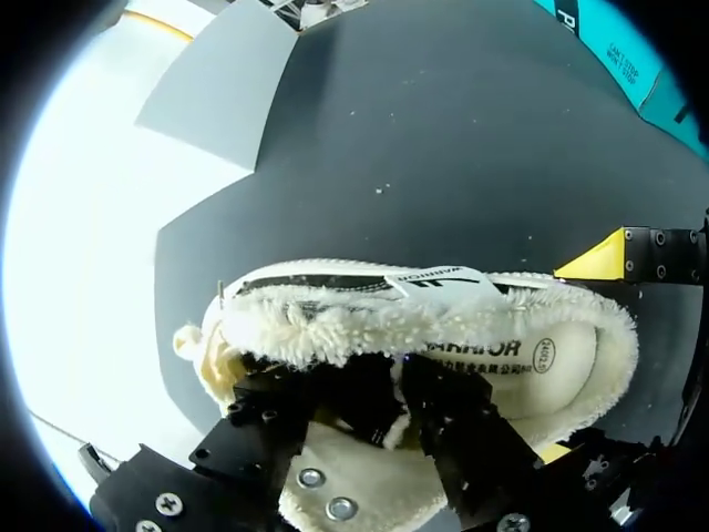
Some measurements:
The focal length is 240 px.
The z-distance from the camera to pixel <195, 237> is 258 mm.
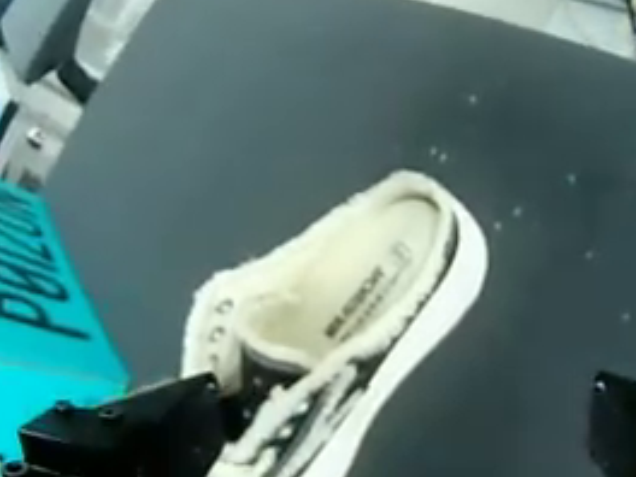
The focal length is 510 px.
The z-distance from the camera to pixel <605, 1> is 881 mm.
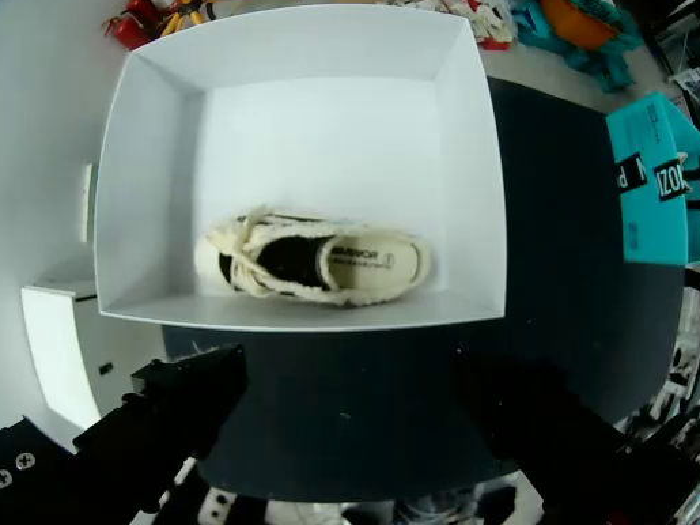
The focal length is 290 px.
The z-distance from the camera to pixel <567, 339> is 356 mm.
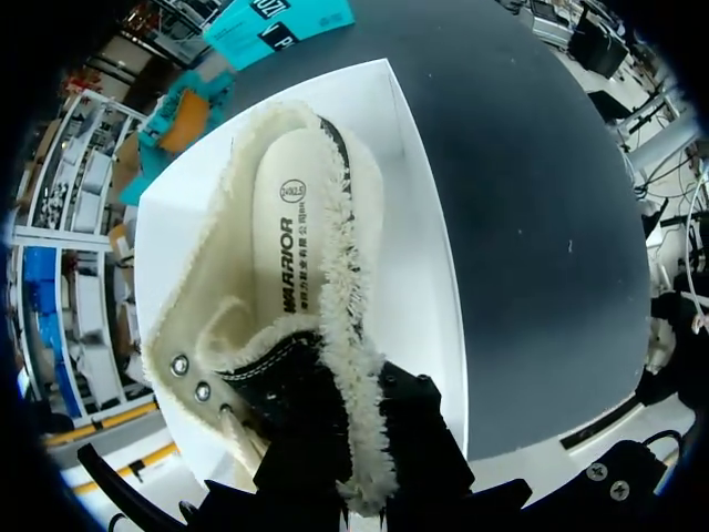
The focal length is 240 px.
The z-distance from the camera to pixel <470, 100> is 222 mm.
